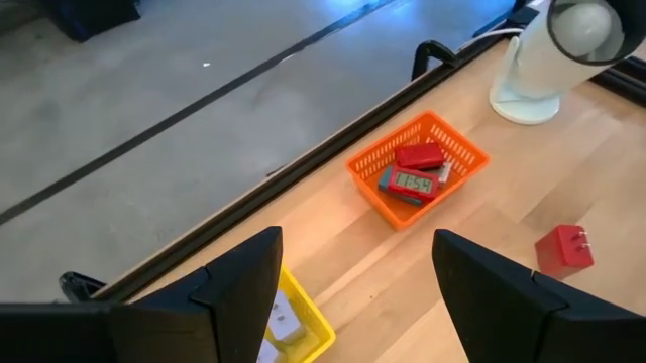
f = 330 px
1. After turning the printed photo 360 degrees, which side of the greenish display is the red block at column 563, row 253 on, left or right?
(A) right
(B) left
(A)
2. If someone viewed this photo upside down, would the greenish display look higher than the red block at column 563, row 253 to them?
(A) no
(B) yes
(A)
3. Suppose the red block at column 563, row 253 was accidentally set down in the greenish display's spot. To return it, should it go left or right in this view?
(A) left
(B) right
(B)
